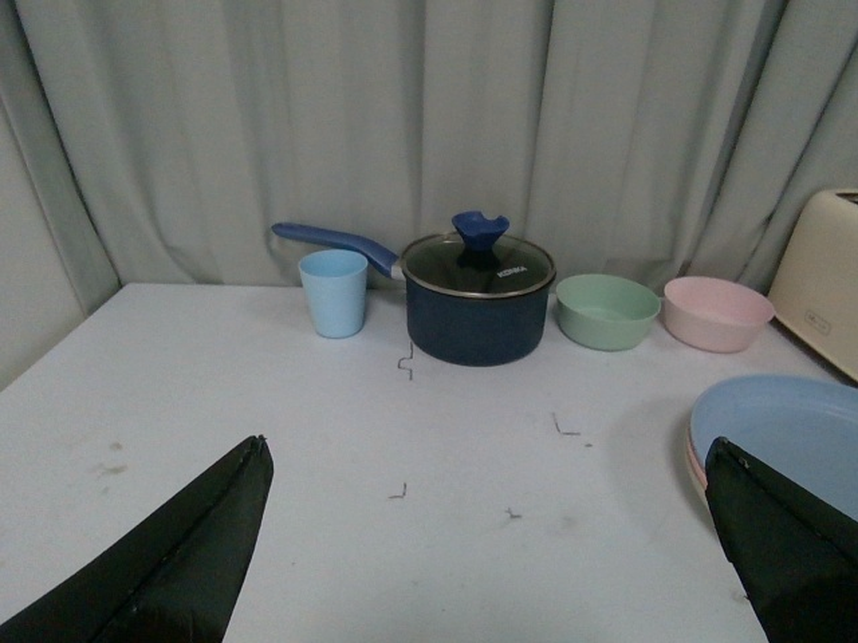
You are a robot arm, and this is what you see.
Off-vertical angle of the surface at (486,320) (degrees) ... 7
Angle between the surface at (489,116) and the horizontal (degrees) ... 83
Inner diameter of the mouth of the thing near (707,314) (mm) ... 113
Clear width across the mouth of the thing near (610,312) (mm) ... 106
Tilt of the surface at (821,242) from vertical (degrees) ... 1
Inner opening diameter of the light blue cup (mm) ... 66
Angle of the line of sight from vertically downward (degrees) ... 60
